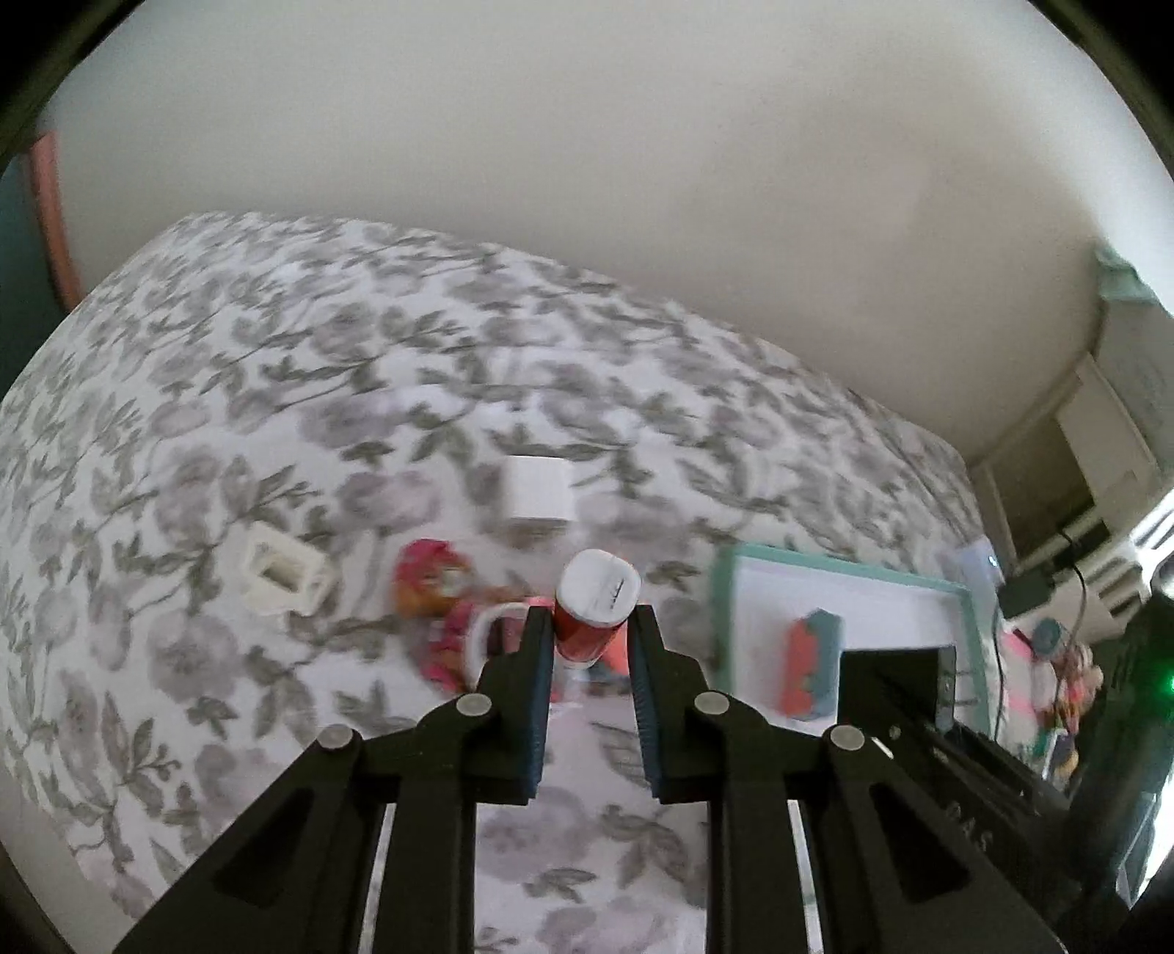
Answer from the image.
Tell me the x, y and z of the white charger as seen from the camera, in centimetres, with x right, y down, z forward.
-2.6, -0.5, 25.8

Using a camera-centered coordinate system with x right, y down, z forward, where is the pink toy pup, in centimetres?
-7.7, 3.6, 21.2

